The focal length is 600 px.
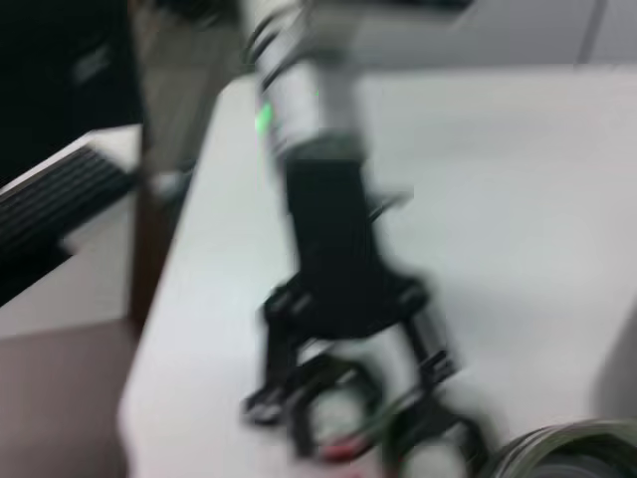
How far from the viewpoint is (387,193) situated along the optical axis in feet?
1.790

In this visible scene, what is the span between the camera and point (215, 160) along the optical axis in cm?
59.3

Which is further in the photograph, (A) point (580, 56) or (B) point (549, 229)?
(A) point (580, 56)

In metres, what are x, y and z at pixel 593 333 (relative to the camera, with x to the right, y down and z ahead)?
(0.198, 0.066, 0.448)

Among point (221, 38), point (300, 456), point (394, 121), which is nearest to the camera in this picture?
point (300, 456)

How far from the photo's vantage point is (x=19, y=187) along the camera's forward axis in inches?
32.50

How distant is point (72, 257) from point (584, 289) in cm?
61.0

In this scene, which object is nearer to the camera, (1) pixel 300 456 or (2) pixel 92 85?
(1) pixel 300 456

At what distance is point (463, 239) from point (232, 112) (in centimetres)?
28.5

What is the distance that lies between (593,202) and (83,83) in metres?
0.612

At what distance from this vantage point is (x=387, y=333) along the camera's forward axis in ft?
1.500

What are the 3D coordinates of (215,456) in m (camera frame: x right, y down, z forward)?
(-0.073, 0.143, 0.406)

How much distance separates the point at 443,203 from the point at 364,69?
33.8 centimetres

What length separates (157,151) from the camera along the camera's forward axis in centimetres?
169.8

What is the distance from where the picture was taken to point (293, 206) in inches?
11.66

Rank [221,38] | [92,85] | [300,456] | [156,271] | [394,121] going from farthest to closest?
[221,38]
[156,271]
[92,85]
[394,121]
[300,456]

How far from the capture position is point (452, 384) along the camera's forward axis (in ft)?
1.402

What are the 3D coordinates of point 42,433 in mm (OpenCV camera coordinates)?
(-399, 270, 862)

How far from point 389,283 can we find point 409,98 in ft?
1.242

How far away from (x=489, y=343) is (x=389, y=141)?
23.4cm

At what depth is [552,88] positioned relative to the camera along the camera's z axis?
62.7cm

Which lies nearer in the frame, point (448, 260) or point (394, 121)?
point (448, 260)

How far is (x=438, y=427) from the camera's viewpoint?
14.71 inches
